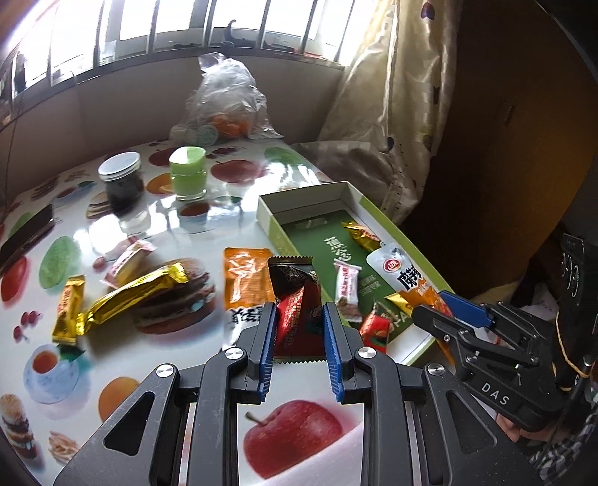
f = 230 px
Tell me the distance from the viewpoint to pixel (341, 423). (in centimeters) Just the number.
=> 15.3
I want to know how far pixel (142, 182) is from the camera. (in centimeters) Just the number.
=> 28.8
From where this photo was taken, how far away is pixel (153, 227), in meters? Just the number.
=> 0.252
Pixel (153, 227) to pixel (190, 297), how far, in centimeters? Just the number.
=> 12.0
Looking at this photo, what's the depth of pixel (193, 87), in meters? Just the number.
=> 0.404
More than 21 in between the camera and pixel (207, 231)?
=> no
